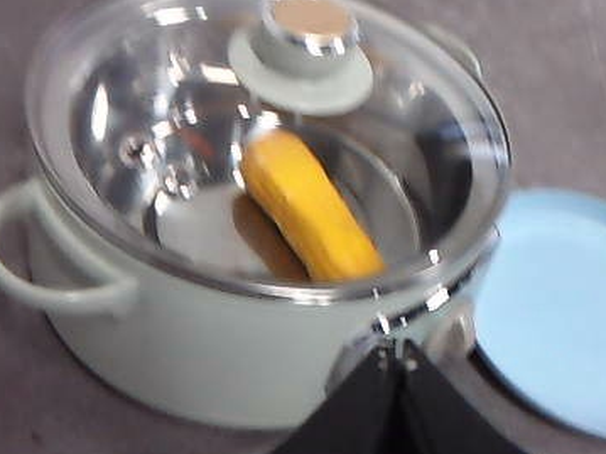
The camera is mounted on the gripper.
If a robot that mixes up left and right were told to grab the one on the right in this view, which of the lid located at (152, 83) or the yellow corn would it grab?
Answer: the lid
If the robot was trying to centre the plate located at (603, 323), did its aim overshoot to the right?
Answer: no
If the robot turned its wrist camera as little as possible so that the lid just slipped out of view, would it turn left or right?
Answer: right
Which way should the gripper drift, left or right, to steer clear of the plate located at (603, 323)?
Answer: left
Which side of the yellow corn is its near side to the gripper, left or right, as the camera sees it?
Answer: right
